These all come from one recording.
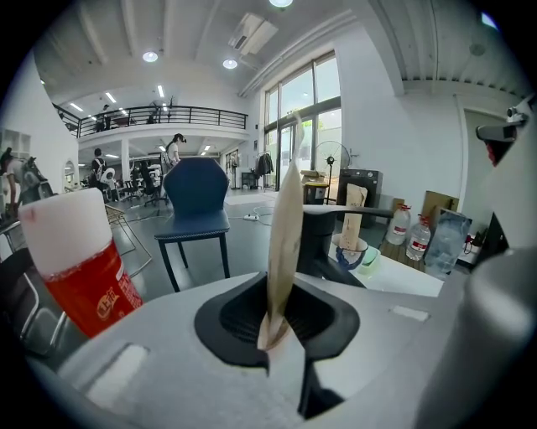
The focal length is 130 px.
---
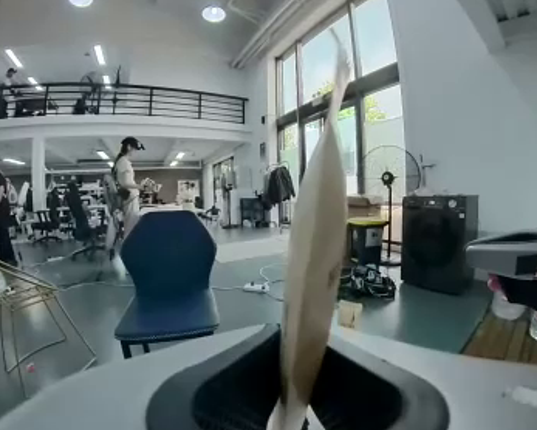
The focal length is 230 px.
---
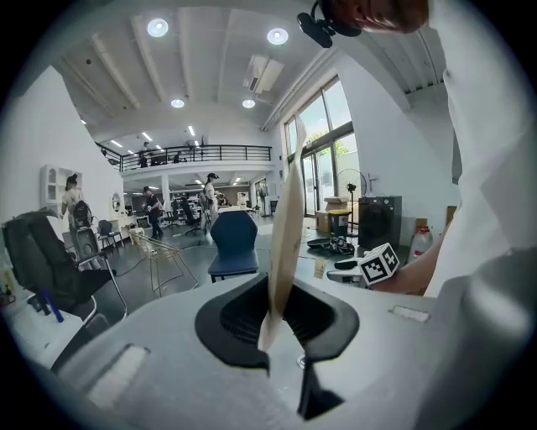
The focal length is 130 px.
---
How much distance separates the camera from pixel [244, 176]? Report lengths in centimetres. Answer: 723 centimetres
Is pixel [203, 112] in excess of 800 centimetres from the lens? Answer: no
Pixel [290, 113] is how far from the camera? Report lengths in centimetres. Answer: 449 centimetres
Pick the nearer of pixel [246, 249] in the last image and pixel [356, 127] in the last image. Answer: pixel [246, 249] in the last image
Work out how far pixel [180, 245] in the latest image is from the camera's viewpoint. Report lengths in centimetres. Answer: 251 centimetres
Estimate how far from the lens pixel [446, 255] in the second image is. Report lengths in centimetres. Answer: 167 centimetres
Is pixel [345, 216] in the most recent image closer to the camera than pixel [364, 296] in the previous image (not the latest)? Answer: no
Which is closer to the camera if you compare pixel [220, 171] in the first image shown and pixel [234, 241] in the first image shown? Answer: pixel [220, 171] in the first image shown
